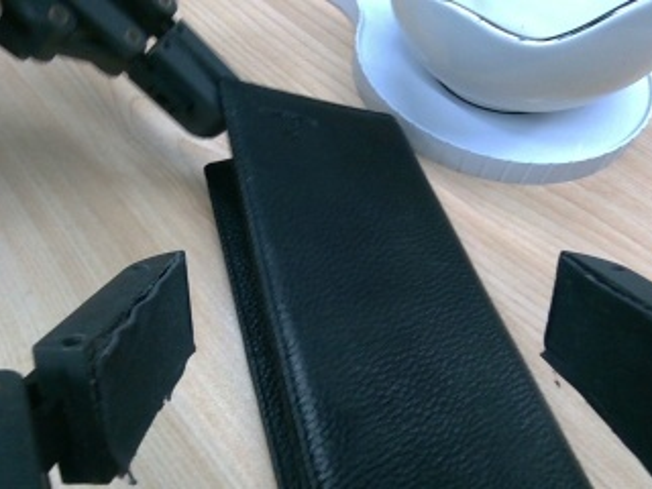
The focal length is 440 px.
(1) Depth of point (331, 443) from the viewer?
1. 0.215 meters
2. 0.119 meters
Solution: 2
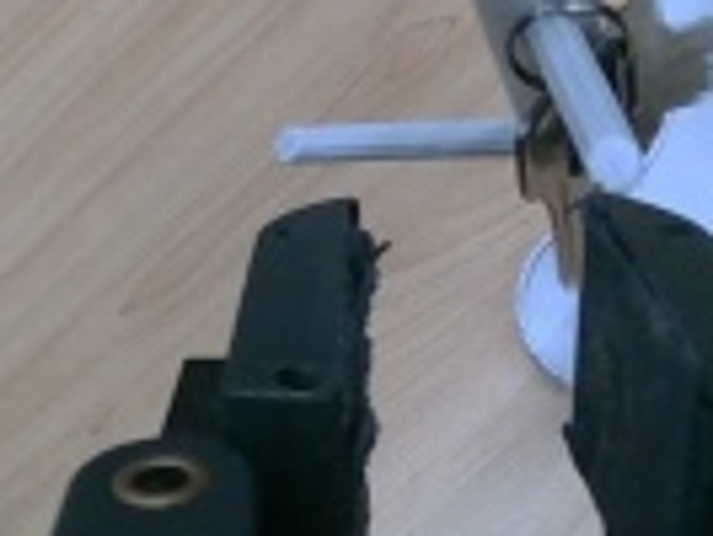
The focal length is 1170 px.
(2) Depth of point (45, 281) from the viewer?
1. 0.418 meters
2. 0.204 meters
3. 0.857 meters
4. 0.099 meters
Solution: 1
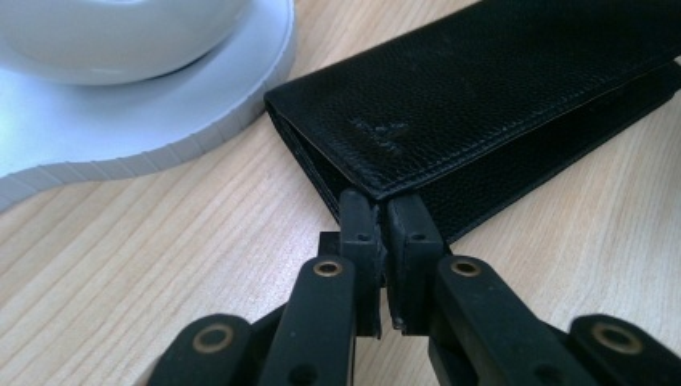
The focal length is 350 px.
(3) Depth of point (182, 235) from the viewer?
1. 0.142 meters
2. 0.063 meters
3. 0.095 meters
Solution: 1
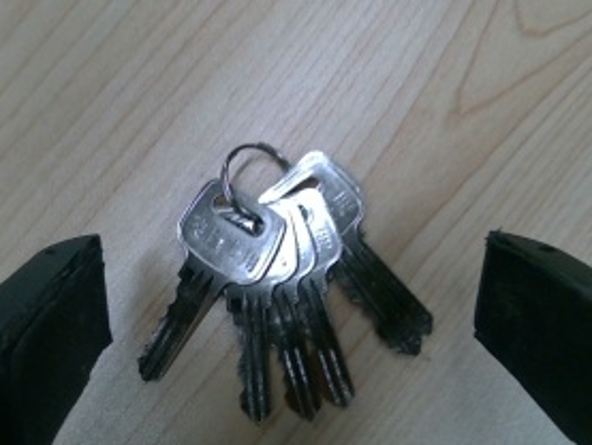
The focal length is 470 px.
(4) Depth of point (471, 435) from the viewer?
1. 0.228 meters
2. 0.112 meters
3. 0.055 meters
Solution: 2
